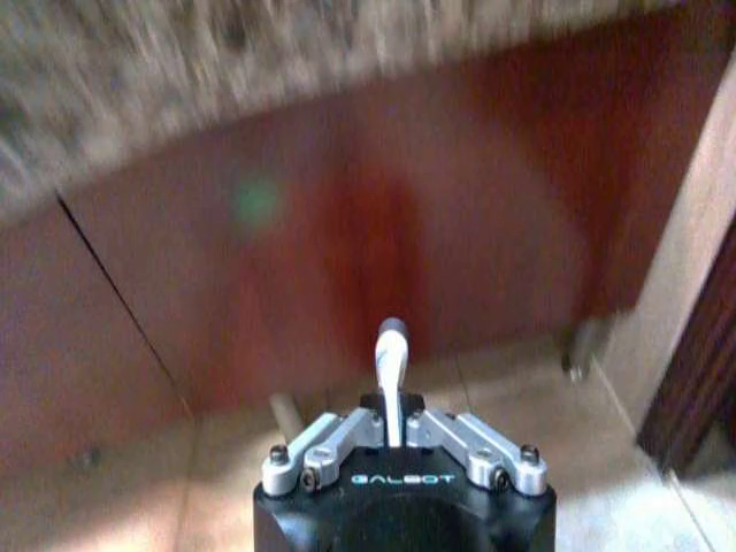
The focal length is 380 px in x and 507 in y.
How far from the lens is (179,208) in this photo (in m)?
0.432

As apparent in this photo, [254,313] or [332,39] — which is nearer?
[332,39]

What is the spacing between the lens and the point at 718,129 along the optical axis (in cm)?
46.0

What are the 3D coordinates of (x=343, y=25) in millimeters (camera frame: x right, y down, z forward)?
(-23, -164, 314)

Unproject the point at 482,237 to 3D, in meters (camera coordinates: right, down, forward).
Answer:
(0.152, -0.048, 0.511)

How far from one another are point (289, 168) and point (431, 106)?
167 millimetres

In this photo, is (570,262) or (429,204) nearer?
(429,204)

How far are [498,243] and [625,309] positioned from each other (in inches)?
11.39

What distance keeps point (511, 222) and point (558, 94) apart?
131 mm

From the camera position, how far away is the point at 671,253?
21.70 inches

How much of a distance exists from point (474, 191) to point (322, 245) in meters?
0.200

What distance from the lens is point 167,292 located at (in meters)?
0.487

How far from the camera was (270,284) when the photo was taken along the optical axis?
50.3 cm

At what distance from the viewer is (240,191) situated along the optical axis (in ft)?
1.415

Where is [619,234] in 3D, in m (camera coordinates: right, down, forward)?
(0.363, -0.056, 0.544)

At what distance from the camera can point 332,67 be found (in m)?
0.332

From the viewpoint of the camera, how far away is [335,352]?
58.7 cm

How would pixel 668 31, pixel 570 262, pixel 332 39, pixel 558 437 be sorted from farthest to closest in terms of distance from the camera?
1. pixel 558 437
2. pixel 570 262
3. pixel 668 31
4. pixel 332 39

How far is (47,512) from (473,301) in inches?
36.04

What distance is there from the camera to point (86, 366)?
530mm

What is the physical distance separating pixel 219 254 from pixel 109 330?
0.594 feet

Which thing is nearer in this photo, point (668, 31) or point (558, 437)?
point (668, 31)

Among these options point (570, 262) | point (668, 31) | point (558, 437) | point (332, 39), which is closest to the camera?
point (332, 39)
